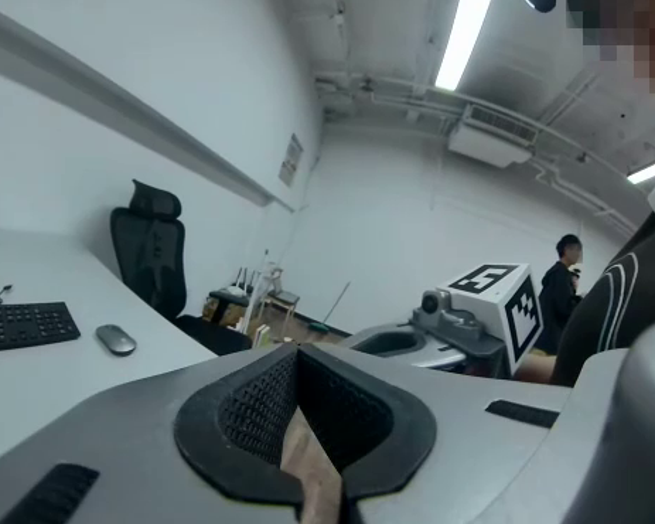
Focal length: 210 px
Depth estimate for point x=323, y=122, please.
a: 281.5cm b: 144.9cm c: 38.4cm d: 74.6cm
a
Which object, point x=328, y=126 or point x=176, y=248, has more distance to the camera?
a: point x=176, y=248 b: point x=328, y=126
b
Point x=402, y=337 or point x=178, y=70, farther from camera?
a: point x=402, y=337 b: point x=178, y=70
b
Is point x=396, y=300 or is point x=191, y=157 the farther one from the camera?
a: point x=191, y=157 b: point x=396, y=300
b
